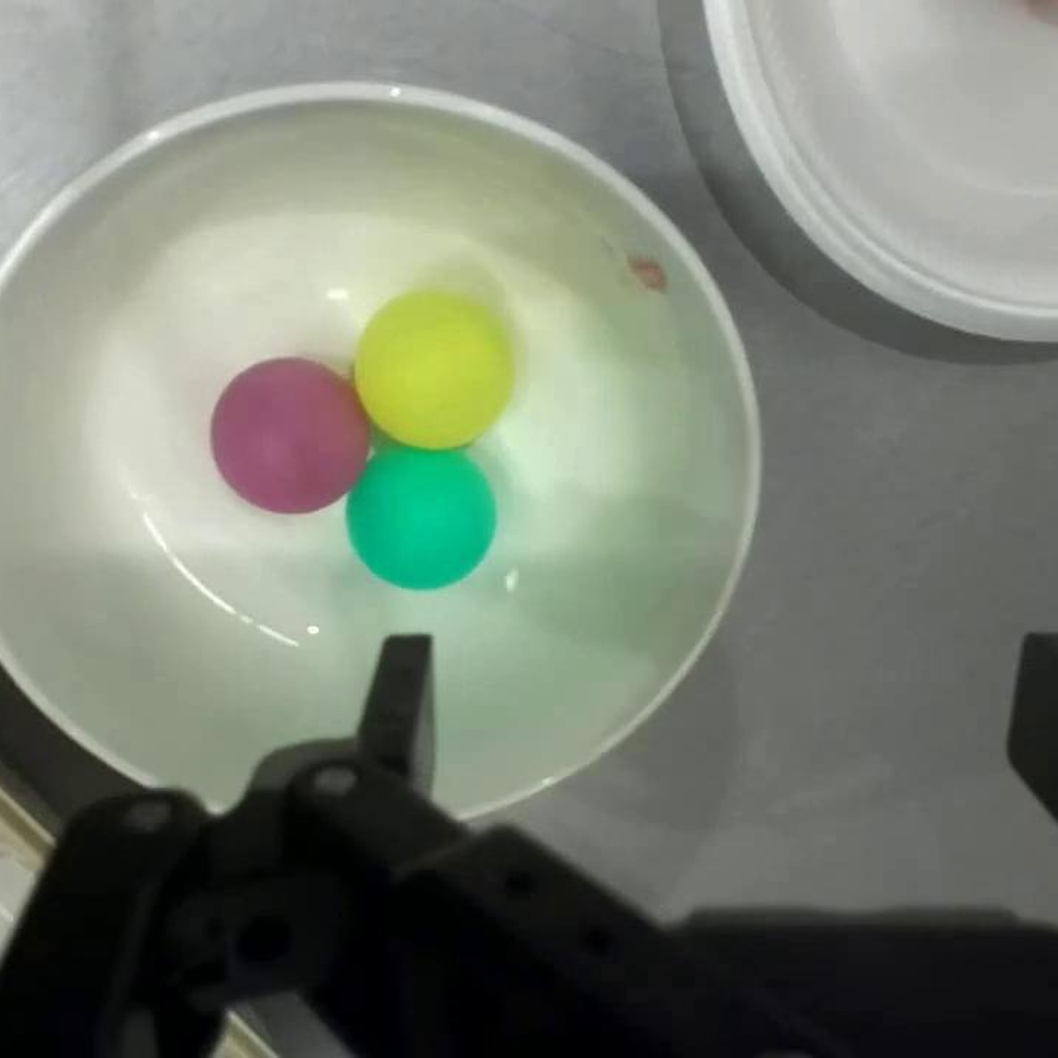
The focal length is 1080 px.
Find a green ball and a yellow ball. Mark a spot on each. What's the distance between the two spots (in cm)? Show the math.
Green ball: at (419, 509), depth ≈ 27.4 cm
Yellow ball: at (431, 372), depth ≈ 25.8 cm
Difference in the image plane ≈ 3.3 cm
Depth difference = 27.4 - 25.8 = 1.6 cm
Distance = √(difference in the image plane² + depth difference²) = √(3.3² + 1.6²) = 3.7 cm
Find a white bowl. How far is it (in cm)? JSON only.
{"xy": [184, 612], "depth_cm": 30.4}
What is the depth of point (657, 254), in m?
0.228
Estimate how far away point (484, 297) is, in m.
0.282
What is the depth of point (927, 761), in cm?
39.4
